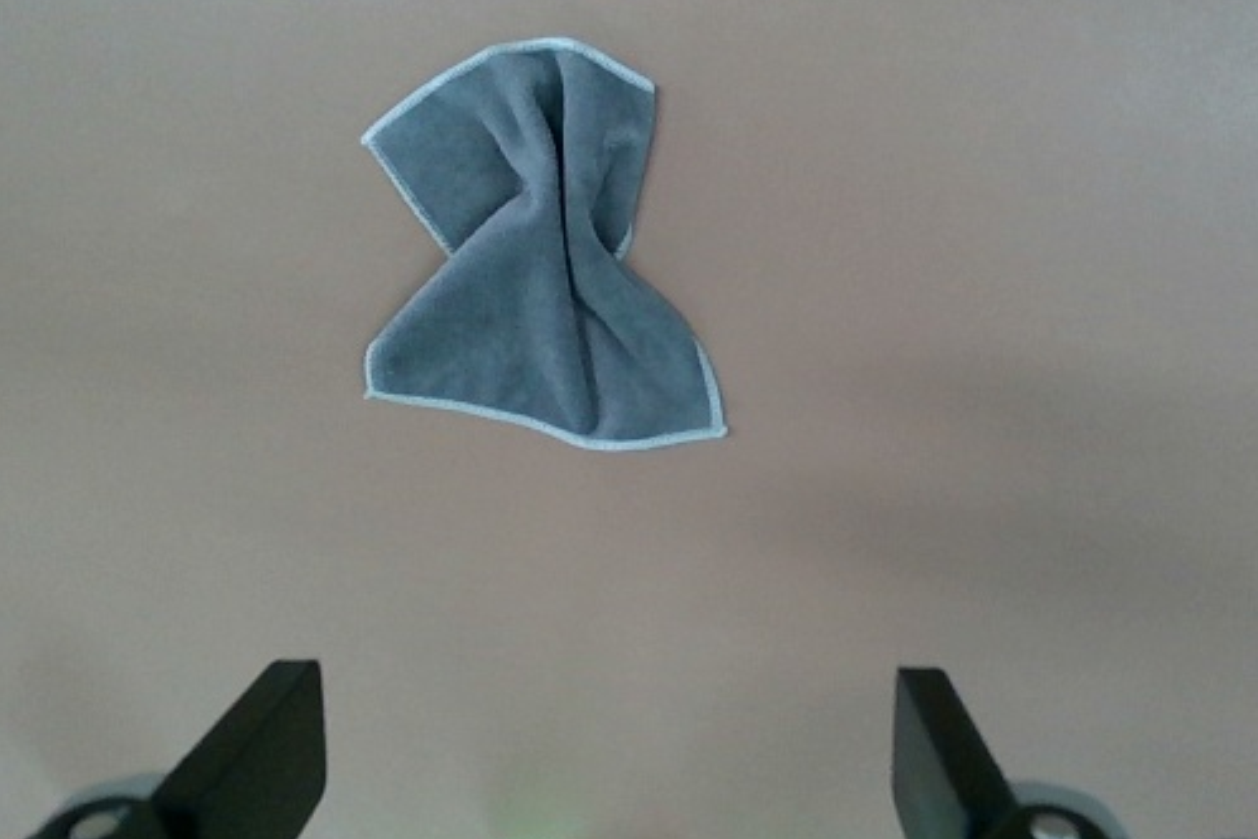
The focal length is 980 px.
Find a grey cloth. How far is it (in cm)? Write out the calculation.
Location: (516, 152)
Edges: (494, 48), (549, 434)
Size in pixels = sqrt((549 - 494)**2 + (434 - 48)**2) = 390 px
Real size ~ 22.8 cm
Depth = focal length * real size / size in pixels = 980 * 22.8 / 390 = 57.3 cm
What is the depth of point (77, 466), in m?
0.613
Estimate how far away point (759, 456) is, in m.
0.604
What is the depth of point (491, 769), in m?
0.665
